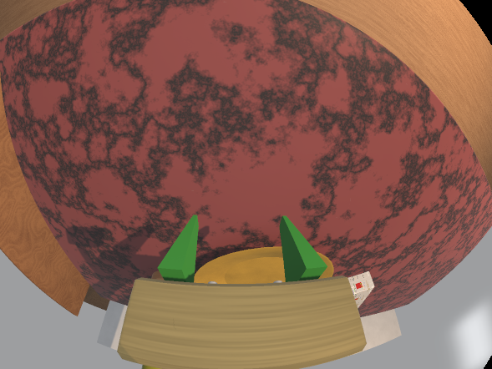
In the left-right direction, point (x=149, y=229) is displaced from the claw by 11.6 centimeters left.
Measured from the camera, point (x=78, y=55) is 10.4 centimeters away.
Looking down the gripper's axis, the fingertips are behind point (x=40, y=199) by 6.6 centimeters.
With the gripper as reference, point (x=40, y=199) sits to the left.
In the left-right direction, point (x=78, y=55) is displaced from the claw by 15.0 centimeters left.
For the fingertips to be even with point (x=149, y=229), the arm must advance 5.8 centimeters.
